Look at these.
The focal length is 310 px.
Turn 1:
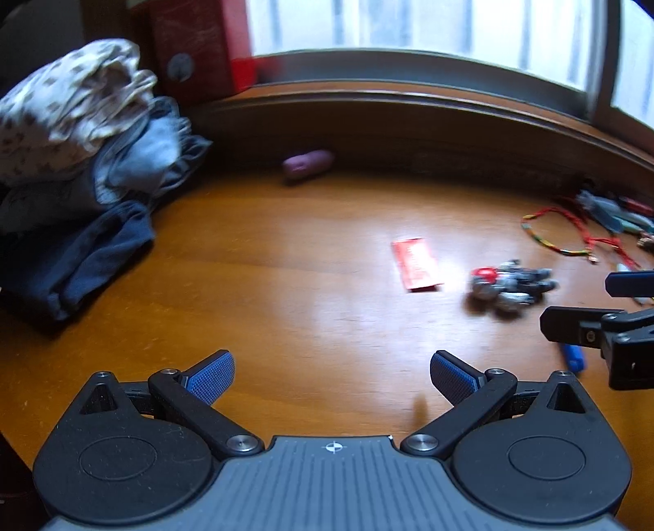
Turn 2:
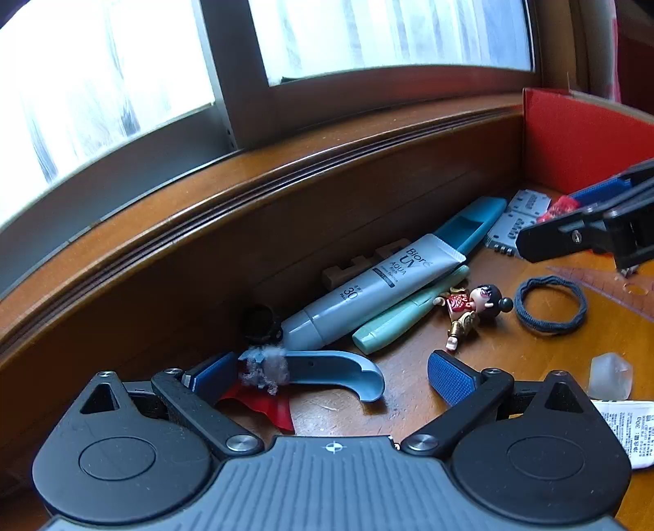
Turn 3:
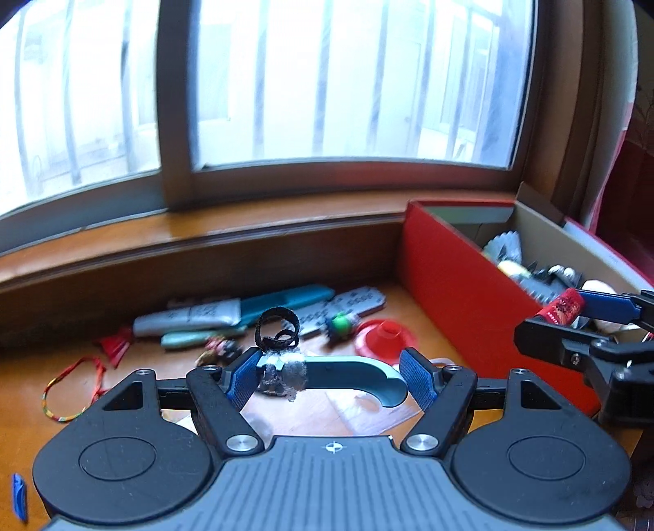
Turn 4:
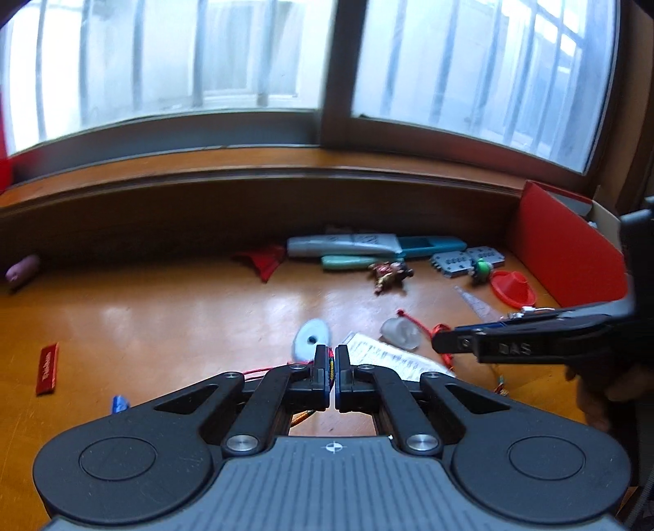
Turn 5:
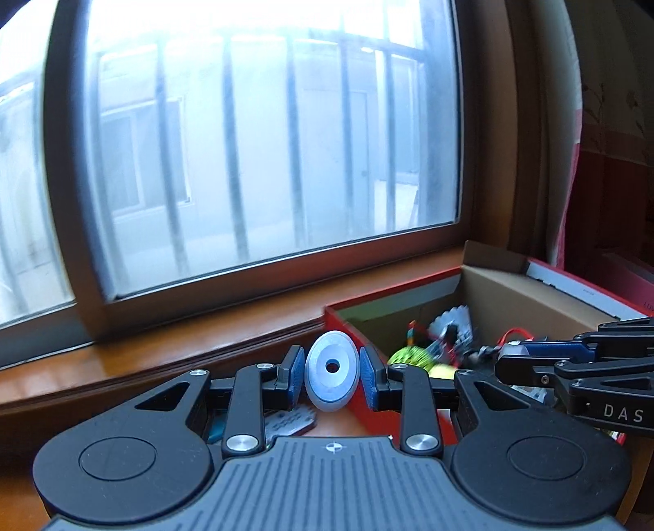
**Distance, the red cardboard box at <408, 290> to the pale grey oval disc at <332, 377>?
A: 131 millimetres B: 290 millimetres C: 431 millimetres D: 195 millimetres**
B

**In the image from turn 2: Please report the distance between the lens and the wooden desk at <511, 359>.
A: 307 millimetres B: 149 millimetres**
B

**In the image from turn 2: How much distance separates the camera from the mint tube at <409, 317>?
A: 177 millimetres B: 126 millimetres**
A

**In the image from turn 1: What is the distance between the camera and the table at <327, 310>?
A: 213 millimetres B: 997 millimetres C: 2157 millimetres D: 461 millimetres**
A

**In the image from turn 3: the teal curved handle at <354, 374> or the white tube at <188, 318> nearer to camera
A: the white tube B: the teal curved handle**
B

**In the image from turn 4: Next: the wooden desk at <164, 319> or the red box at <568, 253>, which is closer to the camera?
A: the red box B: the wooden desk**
B

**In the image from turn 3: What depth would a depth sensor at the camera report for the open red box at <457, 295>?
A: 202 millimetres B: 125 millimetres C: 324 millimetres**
C

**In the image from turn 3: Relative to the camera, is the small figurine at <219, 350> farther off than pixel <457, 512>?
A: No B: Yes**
B

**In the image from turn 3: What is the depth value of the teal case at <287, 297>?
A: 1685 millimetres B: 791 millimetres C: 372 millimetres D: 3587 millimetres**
C

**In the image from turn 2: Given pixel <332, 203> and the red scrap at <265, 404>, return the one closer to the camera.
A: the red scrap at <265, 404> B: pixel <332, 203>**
A

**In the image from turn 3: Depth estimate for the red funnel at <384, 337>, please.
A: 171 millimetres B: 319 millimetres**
B

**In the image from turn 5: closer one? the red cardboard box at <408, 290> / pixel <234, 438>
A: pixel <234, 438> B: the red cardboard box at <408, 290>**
A

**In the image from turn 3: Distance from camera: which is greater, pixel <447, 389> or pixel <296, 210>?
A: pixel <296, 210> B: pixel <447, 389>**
A

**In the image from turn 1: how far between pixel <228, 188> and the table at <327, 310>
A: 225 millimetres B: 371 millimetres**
A

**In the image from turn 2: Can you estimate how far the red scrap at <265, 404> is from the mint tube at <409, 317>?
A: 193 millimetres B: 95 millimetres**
B

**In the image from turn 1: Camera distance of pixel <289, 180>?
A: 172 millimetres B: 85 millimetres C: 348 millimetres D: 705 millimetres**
C

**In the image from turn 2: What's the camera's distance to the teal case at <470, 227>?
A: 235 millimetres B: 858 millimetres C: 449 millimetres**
A

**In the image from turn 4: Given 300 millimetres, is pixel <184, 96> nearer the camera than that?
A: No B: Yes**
A

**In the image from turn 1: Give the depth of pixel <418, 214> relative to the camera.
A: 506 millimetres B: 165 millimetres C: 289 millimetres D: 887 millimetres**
C

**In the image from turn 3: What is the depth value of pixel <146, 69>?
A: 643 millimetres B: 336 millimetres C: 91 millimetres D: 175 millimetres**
B

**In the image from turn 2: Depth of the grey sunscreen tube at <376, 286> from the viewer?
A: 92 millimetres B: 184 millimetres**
B

